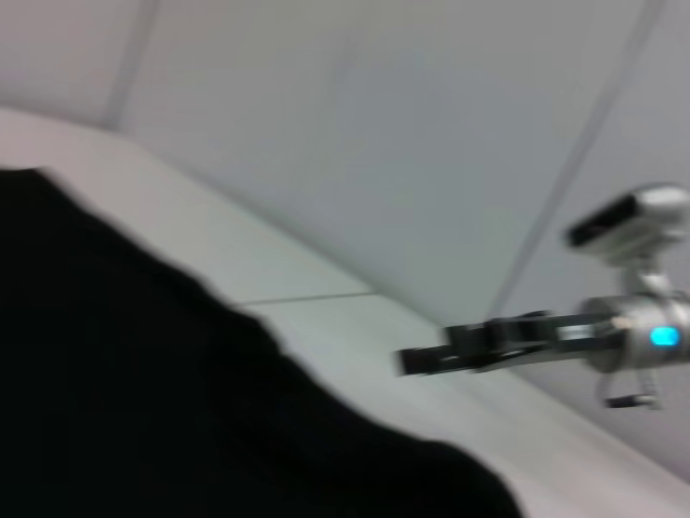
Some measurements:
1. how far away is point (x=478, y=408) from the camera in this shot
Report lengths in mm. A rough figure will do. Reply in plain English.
Somewhere near 675 mm.
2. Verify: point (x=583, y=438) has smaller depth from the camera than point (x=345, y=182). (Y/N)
Y
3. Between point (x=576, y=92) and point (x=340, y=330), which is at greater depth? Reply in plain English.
Looks like point (x=576, y=92).
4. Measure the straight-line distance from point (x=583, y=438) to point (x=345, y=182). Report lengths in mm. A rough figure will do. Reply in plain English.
Straight line: 502 mm.
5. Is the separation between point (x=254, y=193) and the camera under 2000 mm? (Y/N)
Y
